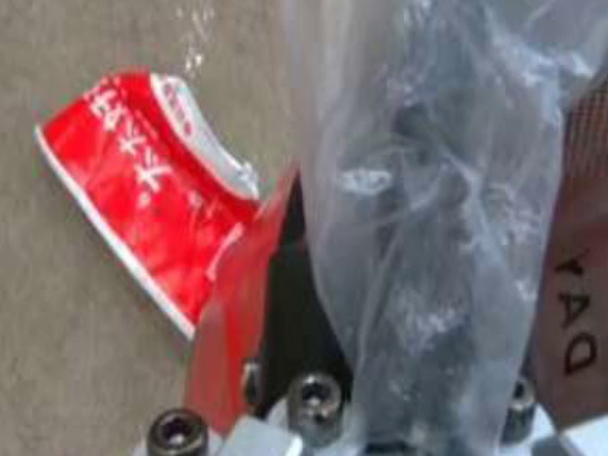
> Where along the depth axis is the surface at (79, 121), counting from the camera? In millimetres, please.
487
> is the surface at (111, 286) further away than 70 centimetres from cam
nope
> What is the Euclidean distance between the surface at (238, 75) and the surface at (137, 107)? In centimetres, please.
10.0
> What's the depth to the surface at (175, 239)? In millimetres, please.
483
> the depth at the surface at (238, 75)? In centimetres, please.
55.8
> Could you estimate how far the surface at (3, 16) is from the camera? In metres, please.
0.523
